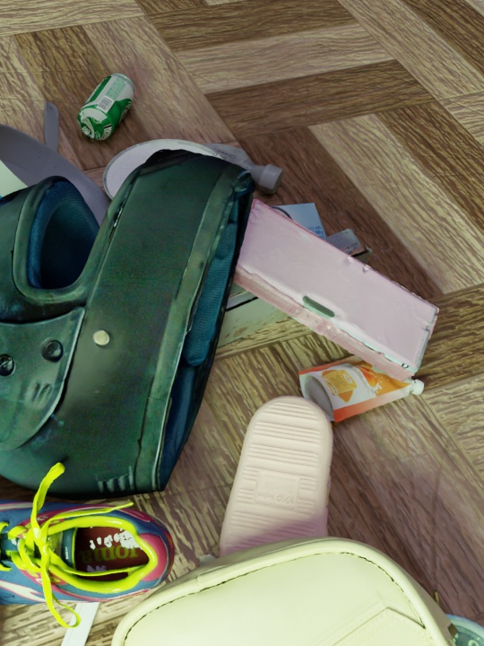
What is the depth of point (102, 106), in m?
1.086
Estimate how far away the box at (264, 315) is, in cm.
90.6
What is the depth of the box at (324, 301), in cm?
85.0
